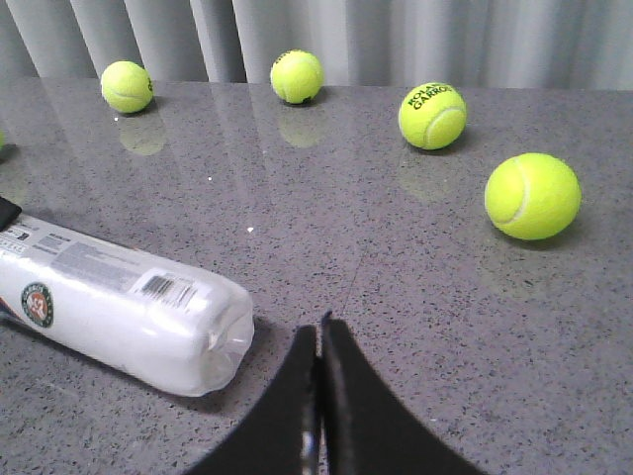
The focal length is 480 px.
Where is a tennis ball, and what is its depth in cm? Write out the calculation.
Location: (431, 116)
Endpoints: (399, 115), (466, 115)
Span in pixels = 466 - 399 = 67 px
Actual span ≈ 6.6 cm
Depth = focal length * actual span / span in pixels = 480 * 6.6 / 67 = 47.3 cm
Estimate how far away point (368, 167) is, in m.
0.491
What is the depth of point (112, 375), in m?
0.312
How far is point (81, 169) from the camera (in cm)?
55.5
